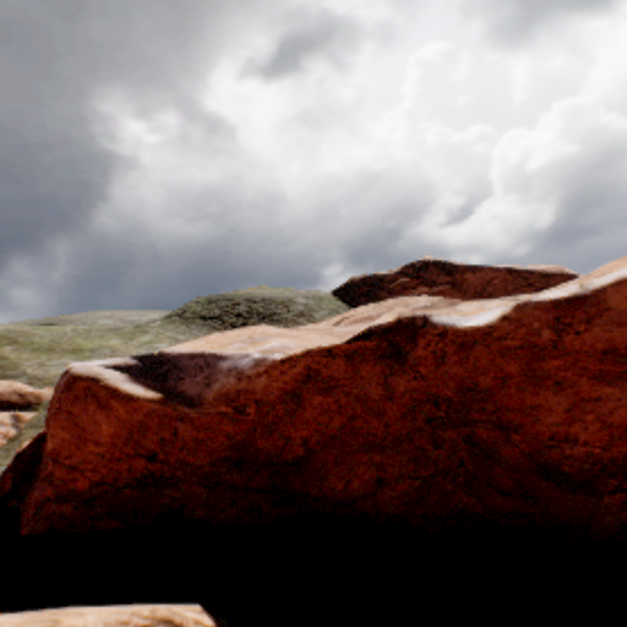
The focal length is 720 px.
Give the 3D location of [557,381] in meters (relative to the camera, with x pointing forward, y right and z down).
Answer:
(18.51, 6.10, 1.70)

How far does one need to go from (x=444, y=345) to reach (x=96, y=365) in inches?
435

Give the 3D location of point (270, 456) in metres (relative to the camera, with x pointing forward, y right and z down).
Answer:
(21.55, -1.29, 4.22)

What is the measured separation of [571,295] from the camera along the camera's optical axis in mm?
18049

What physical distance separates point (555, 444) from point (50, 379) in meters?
35.4

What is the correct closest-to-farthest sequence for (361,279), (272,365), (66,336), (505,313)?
(505,313)
(272,365)
(66,336)
(361,279)

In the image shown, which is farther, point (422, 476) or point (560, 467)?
point (422, 476)

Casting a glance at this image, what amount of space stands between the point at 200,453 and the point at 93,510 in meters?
4.67

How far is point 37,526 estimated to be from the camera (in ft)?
77.8

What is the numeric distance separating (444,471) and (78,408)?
11272 millimetres

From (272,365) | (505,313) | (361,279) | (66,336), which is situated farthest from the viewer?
(361,279)

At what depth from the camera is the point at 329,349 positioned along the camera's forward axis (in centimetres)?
2005

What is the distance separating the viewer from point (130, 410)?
21946 mm

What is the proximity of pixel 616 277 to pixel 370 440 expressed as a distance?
8.03 meters

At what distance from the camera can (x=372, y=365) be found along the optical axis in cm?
2026

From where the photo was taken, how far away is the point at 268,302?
2604 inches

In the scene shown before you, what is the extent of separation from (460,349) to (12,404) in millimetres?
28265

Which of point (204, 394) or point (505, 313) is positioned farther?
point (204, 394)

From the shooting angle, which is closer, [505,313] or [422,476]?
[505,313]

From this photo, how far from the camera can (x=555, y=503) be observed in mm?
20377

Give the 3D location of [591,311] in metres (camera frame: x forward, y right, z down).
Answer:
(17.75, 6.68, -0.06)

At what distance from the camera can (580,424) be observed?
1875cm

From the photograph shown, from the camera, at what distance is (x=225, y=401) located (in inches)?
841
